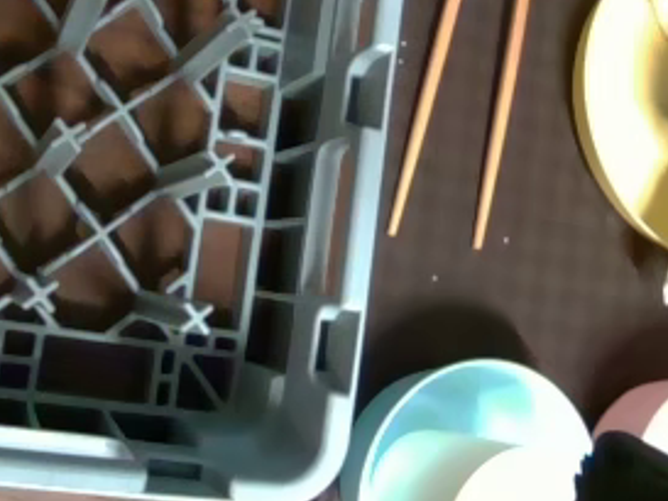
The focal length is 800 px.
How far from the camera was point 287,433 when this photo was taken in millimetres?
303

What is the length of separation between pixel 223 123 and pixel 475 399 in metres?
0.17

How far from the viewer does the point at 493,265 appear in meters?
0.43

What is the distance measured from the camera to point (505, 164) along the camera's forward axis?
1.412 ft

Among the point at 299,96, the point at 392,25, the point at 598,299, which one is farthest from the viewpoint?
the point at 598,299

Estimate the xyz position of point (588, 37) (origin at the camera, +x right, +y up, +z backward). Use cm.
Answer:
(13.2, 11.3, -43.7)

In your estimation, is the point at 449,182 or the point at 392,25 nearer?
the point at 392,25

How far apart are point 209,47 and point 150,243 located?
9.0 centimetres

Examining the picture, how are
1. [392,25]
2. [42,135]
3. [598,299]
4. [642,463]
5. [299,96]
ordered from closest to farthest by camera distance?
1. [642,463]
2. [392,25]
3. [42,135]
4. [299,96]
5. [598,299]

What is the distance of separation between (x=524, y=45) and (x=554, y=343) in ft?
0.52

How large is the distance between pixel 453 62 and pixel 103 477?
27.5cm

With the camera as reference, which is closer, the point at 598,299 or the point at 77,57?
the point at 77,57

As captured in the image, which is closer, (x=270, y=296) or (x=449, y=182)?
(x=270, y=296)

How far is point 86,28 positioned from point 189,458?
0.575 feet

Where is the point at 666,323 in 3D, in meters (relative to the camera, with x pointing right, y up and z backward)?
(0.180, -0.039, -0.474)

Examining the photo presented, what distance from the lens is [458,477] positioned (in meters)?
0.32

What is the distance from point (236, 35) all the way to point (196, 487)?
162mm

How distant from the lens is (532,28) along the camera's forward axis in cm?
44.0

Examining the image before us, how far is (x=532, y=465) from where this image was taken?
32.3cm

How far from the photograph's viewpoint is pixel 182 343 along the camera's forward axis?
34.4 cm

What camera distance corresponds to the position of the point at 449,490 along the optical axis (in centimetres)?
32.2

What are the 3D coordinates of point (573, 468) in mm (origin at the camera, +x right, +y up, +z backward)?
(90, -83, -330)

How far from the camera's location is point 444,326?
41.3cm
